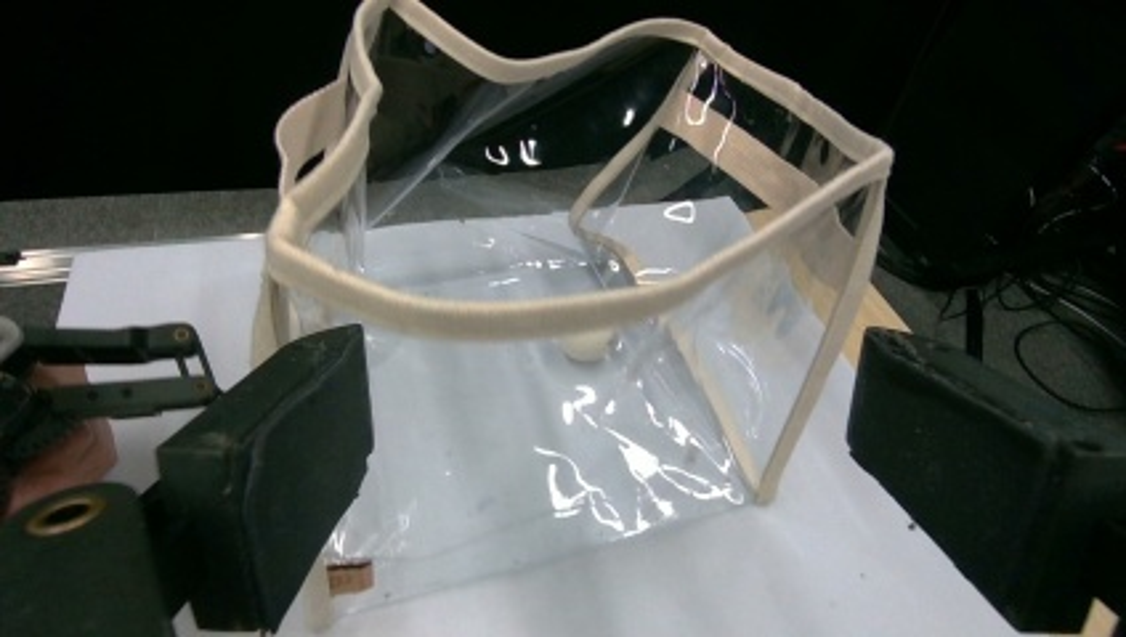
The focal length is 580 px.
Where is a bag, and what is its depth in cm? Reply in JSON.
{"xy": [580, 218], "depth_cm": 39.8}
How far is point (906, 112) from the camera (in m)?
1.257
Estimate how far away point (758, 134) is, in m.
0.331
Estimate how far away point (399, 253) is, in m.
0.417
